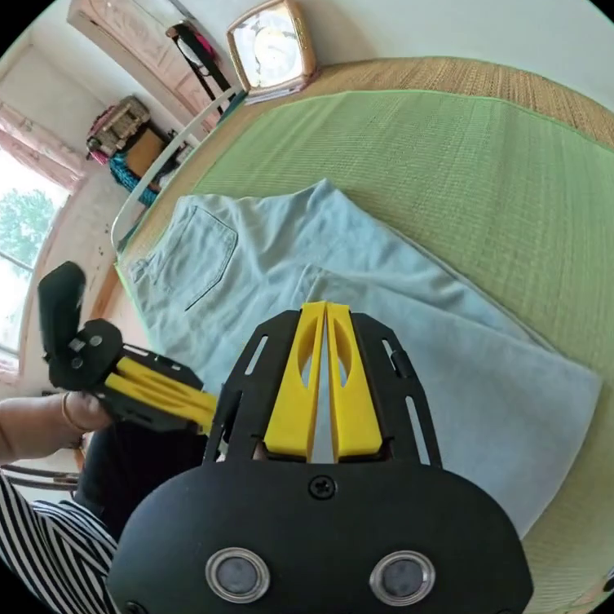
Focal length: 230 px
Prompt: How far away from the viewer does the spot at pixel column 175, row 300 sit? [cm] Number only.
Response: 40.1

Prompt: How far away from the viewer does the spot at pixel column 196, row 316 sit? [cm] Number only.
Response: 35.9

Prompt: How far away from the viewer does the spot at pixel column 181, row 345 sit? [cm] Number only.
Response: 34.5

